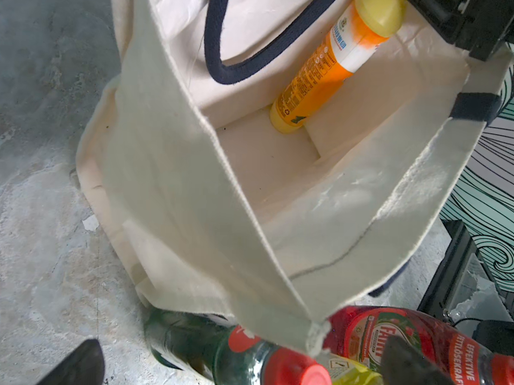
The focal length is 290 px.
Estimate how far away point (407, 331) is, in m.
0.320
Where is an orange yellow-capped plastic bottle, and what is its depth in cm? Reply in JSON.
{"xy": [372, 17], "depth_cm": 27.9}
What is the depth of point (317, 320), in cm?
9.4
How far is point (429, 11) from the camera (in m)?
0.250
